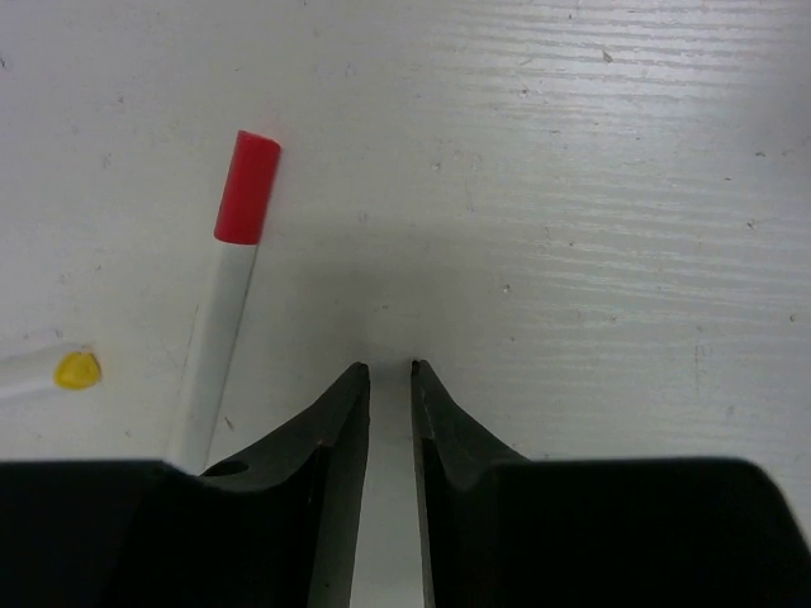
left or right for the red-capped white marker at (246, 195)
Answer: left
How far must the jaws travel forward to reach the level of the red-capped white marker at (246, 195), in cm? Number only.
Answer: 3
